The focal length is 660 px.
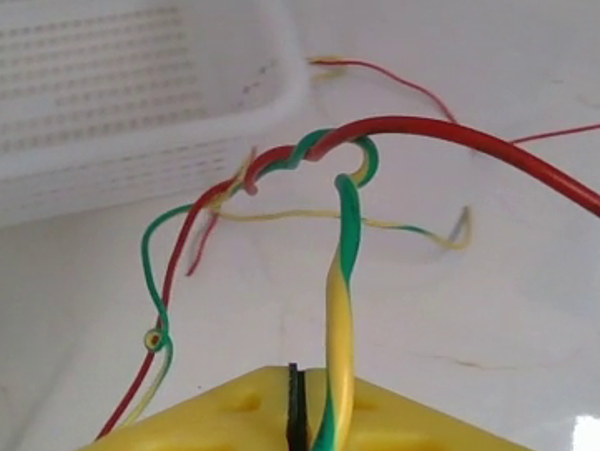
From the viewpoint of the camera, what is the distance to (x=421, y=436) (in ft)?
0.243

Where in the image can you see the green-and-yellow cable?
[336, 293]

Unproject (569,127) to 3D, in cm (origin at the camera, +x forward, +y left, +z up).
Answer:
(48.2, -20.0, 7.3)

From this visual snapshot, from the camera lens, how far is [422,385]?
0.378 metres

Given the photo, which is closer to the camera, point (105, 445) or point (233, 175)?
point (105, 445)

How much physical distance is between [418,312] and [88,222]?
0.212 meters

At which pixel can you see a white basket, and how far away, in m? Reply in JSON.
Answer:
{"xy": [5, 59], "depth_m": 0.470}

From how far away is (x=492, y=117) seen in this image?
482 mm

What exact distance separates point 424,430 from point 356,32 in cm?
47.8

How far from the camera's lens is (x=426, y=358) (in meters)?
0.385

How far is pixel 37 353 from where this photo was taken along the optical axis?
370mm

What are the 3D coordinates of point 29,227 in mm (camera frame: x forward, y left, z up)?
(410, 171, -1)

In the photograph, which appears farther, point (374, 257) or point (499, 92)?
point (499, 92)

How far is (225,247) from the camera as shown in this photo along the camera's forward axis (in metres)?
0.413

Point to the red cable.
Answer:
(539, 172)

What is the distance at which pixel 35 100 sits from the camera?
45.4cm

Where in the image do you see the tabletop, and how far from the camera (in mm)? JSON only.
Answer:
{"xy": [554, 325], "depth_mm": 402}

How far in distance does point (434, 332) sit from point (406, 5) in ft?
0.938

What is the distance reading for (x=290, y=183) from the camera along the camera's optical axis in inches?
17.31

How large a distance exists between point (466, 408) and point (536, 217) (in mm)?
142
